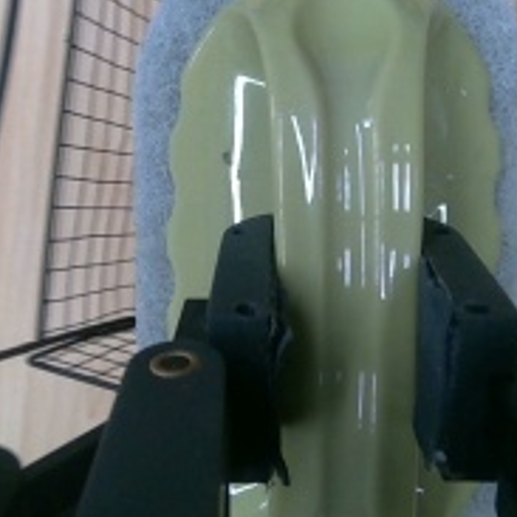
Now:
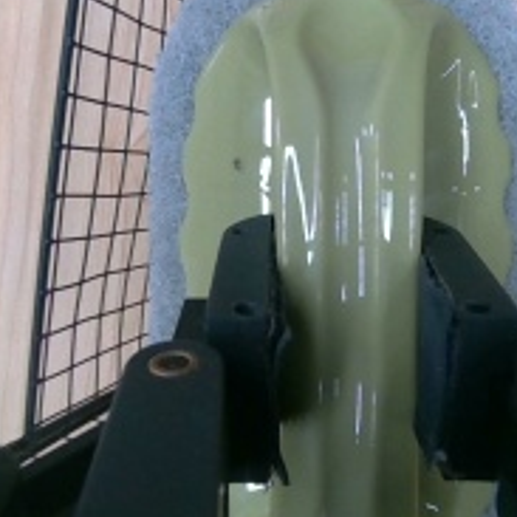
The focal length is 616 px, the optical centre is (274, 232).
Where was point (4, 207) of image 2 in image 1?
[17, 207]
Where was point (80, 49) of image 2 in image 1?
[75, 86]
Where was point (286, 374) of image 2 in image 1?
on the gripper
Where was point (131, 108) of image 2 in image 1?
[113, 129]
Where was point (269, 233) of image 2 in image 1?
on the gripper
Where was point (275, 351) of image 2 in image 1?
on the gripper
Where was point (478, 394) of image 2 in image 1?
on the gripper
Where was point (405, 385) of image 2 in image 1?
on the gripper
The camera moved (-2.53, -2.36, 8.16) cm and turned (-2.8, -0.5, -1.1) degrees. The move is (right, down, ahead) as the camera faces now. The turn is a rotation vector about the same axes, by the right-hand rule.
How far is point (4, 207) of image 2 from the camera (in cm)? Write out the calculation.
Same point in image 1: (17, 207)
Lens distortion: small
Without the rotation = (17, 207) rotated by (2.8, 0.5, 1.1) degrees = (23, 172)
Disparity in y = 172 - 207 = -35 px
Pixels from centre = 172 - 232 = -60 px
Depth = (focal length * move down - pixels from centre * move ahead) / disparity = (616 * (-2.36) - (-60) * 8.16) / (-35) = (-1453.76 - (-489.6)) / (-35) = -964.16 / (-35) = 27.5 cm
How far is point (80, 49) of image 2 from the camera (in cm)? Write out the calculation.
Same point in image 1: (75, 86)
Lens distortion: small
Without the rotation = (75, 86) rotated by (2.8, 0.5, 1.1) degrees = (82, 50)
Disparity in x = 82 - 80 = 2 px, too small to triangulate
Estimated depth: about 24.3 cm
